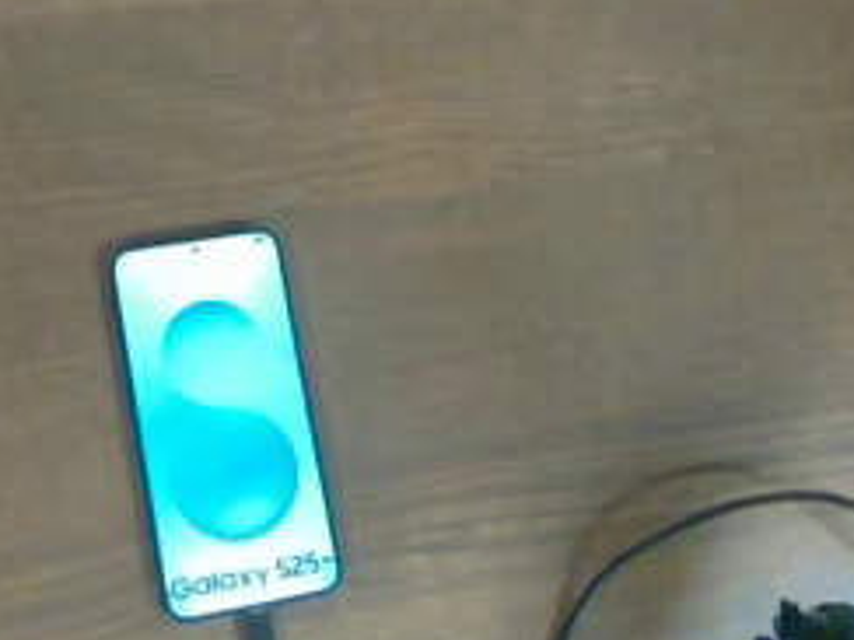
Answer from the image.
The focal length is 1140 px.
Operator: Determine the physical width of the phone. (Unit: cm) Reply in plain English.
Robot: It's about 7.5 cm across.
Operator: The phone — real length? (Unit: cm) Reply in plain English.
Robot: About 15.7 cm, I think.
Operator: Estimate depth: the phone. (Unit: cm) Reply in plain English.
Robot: 49.7 cm or so.
